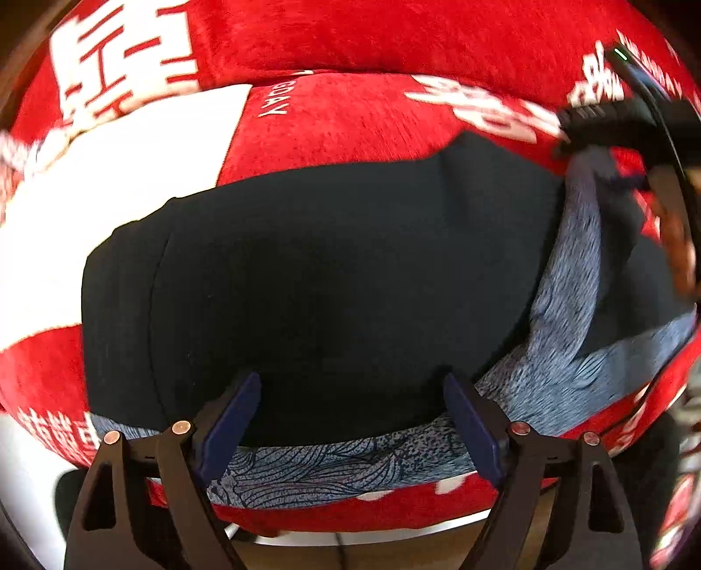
Please determine how far apart the surface at (175,145) and the surface at (469,355) are.
Answer: 35.3 centimeters.
distance from camera to the surface at (469,355)?
Answer: 11.7 centimeters.
Relative to the camera, is the surface at (260,90) nearer than the surface at (175,145)?
Answer: No.
